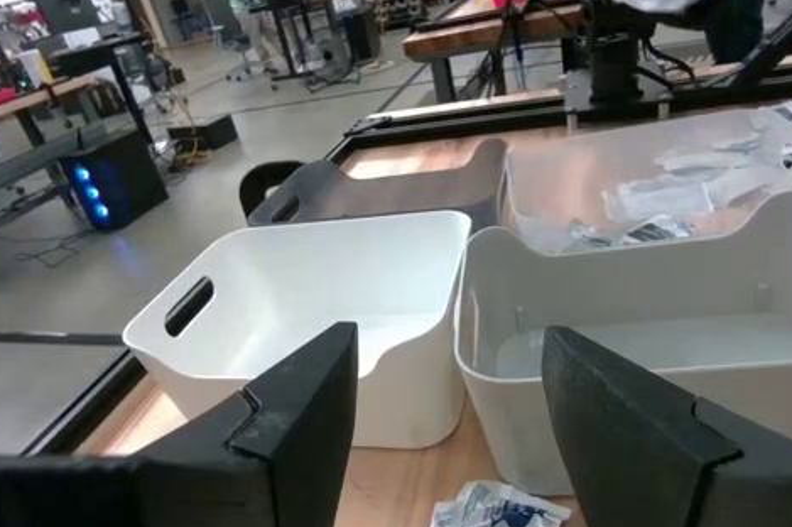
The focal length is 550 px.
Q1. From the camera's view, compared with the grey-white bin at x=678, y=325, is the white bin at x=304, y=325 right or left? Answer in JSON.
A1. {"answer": "left"}

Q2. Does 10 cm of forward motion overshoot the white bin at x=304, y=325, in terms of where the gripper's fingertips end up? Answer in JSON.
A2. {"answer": false}

